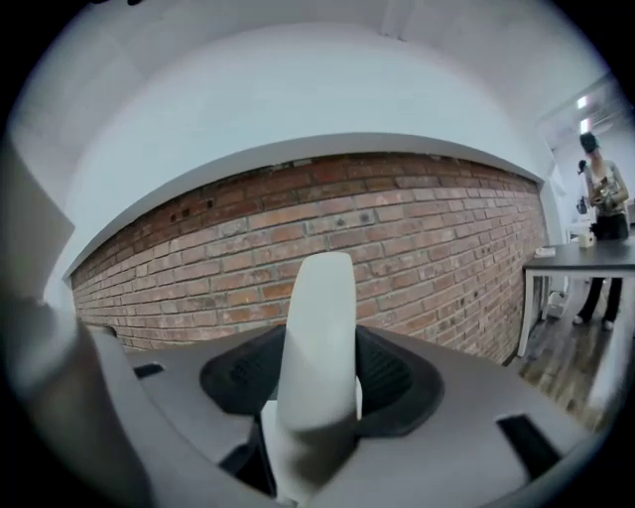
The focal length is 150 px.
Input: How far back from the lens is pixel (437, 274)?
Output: It's roughly 50.1 cm from the lens.
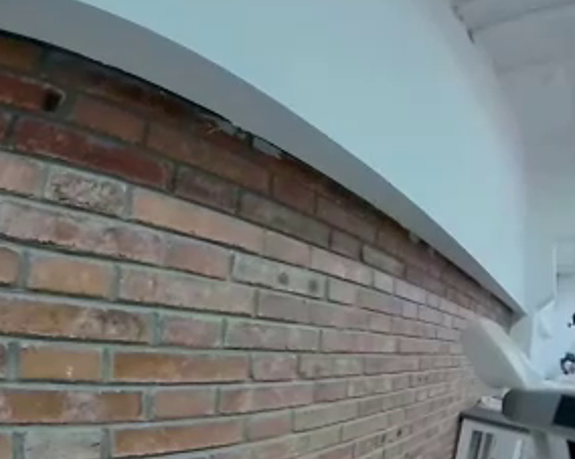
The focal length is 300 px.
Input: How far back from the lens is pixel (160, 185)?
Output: It's roughly 47.0 cm from the lens.
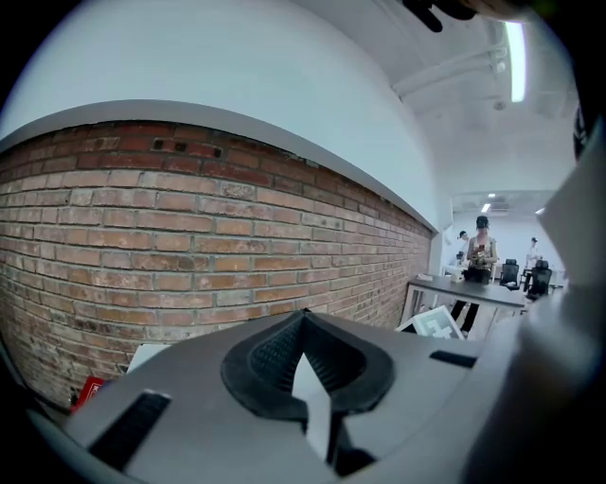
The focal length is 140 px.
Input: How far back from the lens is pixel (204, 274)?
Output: It's roughly 38.3 cm from the lens.
